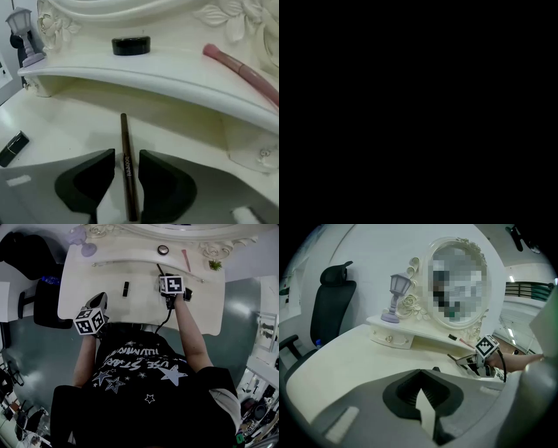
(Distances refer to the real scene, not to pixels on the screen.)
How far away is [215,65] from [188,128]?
0.091 metres

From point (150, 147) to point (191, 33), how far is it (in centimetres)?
16.7

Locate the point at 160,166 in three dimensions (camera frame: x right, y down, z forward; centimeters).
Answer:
(1.7, 4.2, 7.2)

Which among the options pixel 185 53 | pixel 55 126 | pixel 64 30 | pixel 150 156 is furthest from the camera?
pixel 64 30

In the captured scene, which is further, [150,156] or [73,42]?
[73,42]

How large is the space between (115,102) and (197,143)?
0.488ft

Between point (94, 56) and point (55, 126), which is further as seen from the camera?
point (55, 126)

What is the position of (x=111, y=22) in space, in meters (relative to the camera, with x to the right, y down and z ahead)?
(-0.044, -0.153, 0.126)

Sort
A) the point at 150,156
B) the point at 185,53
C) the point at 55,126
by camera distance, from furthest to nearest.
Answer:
the point at 55,126
the point at 185,53
the point at 150,156

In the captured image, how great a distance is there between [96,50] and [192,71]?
0.167 m

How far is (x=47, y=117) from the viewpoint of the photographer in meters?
0.153

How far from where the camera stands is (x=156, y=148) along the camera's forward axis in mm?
121

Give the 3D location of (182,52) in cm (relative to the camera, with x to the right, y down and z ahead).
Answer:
(5.9, -7.7, 11.4)

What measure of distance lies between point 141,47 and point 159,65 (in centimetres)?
4.0

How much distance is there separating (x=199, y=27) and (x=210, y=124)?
0.143 meters

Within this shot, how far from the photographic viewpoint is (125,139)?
0.406 feet

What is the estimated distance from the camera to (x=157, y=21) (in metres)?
0.114

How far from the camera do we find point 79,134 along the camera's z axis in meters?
0.132

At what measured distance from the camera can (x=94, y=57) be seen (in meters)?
0.110

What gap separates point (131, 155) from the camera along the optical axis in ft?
0.377

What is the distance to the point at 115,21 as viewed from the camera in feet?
0.404

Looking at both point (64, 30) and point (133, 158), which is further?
point (64, 30)

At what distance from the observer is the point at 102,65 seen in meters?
0.084
